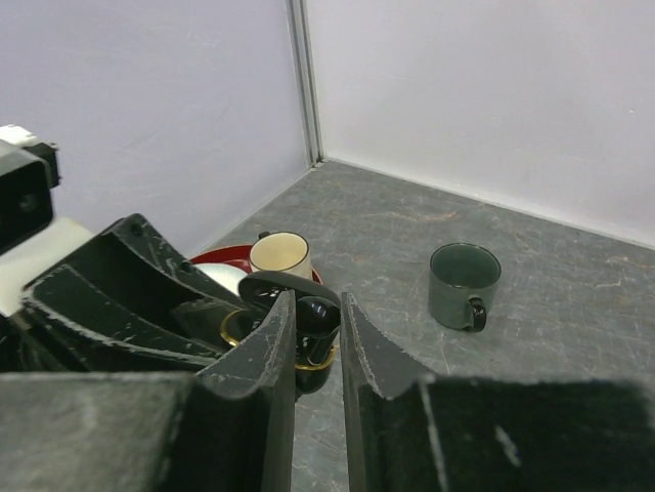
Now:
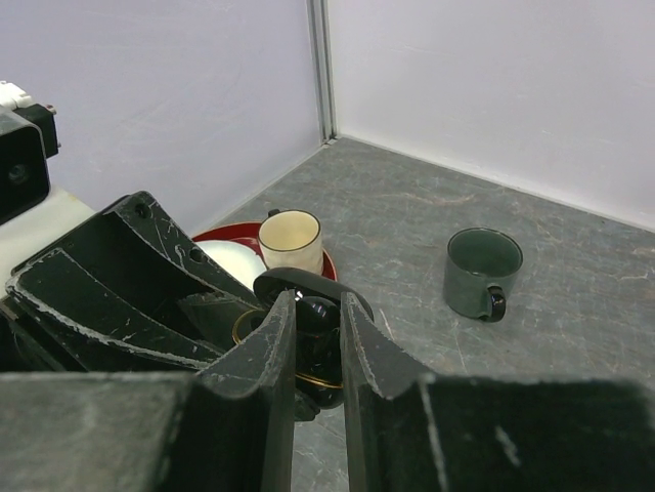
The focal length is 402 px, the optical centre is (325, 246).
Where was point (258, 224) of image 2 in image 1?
[249, 247]
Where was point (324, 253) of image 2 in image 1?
[314, 272]
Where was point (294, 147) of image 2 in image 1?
[282, 171]
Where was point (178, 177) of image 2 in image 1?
[171, 204]
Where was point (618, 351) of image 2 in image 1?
[595, 355]
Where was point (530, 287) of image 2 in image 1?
[511, 298]
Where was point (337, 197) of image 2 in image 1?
[325, 218]
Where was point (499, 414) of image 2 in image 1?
on the gripper
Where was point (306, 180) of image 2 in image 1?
[295, 203]
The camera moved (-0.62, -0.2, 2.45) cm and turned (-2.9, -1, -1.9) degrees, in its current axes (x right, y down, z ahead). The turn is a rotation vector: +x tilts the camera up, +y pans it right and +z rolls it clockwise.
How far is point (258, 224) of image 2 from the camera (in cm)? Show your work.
Match in image 1: (249, 247)
Lens distortion: small
Corrected for the turn = (249, 247) rotated by (2.9, 1, 1.9) degrees = (256, 224)
Parallax in x = 256 - 258 = -2 px, too small to triangulate
Depth by eye ≈ 66.8 cm
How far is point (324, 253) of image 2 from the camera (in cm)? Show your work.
Match in image 1: (314, 272)
Lens distortion: small
Corrected for the turn = (314, 272) rotated by (2.9, 1, 1.9) degrees = (321, 251)
Parallax in x = 321 - 324 = -3 px, too small to triangulate
Depth by eye ≈ 60.7 cm
